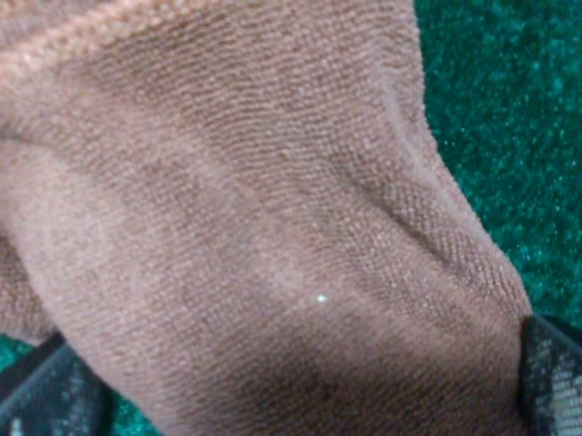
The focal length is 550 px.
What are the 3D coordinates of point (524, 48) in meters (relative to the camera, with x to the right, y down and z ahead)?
(0.048, -0.035, 0.116)

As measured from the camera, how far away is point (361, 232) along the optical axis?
104 millimetres

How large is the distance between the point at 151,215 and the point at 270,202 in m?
0.021

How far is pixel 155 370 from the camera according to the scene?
0.308 feet

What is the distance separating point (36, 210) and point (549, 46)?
10.5cm

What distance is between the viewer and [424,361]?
10.5 cm

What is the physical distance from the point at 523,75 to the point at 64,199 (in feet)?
0.307

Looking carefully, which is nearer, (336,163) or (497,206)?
(336,163)

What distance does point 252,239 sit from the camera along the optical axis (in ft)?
0.324

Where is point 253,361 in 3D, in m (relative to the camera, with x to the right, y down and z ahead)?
(-0.007, 0.025, 0.097)

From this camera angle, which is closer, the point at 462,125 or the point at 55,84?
the point at 55,84

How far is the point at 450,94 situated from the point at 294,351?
2.46 inches

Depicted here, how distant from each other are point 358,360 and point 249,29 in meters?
0.061

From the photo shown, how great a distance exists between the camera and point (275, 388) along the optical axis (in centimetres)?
9.9

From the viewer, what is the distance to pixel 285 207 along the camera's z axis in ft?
0.332

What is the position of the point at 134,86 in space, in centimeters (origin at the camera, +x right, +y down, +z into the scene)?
(-2.6, -2.2, 9.1)

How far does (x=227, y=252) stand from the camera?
9.7cm

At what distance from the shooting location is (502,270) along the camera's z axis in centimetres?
11.0

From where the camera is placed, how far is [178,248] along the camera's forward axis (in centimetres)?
9.4

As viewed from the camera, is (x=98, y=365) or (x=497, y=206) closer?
(x=98, y=365)

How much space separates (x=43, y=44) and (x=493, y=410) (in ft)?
0.340
